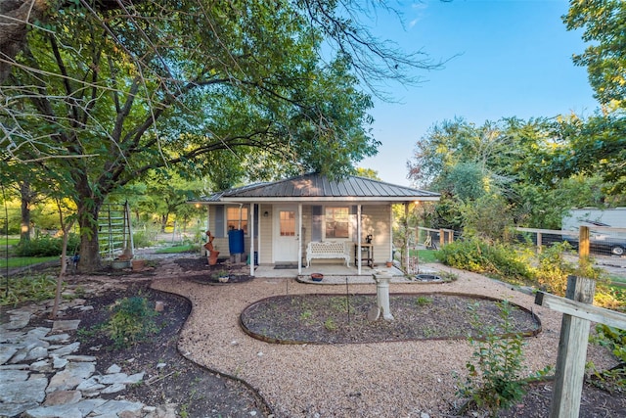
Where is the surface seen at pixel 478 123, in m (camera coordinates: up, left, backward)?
(6.09, -11.86, -17.98)

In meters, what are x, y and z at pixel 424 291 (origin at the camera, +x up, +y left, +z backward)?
(-1.96, -2.68, -6.01)

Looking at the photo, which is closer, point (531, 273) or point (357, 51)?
point (357, 51)

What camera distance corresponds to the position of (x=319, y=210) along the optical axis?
864 cm

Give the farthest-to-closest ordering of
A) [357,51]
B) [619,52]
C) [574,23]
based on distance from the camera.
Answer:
[574,23] > [619,52] > [357,51]

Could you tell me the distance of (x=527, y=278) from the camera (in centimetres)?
735

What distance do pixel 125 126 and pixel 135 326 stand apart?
7.95 m

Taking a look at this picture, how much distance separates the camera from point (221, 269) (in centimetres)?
832

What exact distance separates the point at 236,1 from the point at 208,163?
6285 mm

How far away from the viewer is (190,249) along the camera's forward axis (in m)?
13.1

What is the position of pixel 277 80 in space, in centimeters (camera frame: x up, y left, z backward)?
(284, 79, -557)

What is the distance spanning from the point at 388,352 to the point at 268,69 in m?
5.01

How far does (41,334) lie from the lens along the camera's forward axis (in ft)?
12.6

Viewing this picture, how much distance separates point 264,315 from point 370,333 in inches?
76.0

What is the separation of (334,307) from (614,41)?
7.96 meters

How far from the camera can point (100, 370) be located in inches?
121

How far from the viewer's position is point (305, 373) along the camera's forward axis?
2.96 m

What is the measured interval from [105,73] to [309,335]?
8992 millimetres

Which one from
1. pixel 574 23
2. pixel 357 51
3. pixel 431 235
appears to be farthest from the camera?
pixel 431 235

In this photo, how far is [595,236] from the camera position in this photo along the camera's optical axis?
6.52 meters

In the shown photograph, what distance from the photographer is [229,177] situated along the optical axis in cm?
1025

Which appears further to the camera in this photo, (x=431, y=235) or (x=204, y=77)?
(x=431, y=235)

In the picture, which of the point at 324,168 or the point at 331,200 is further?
the point at 331,200
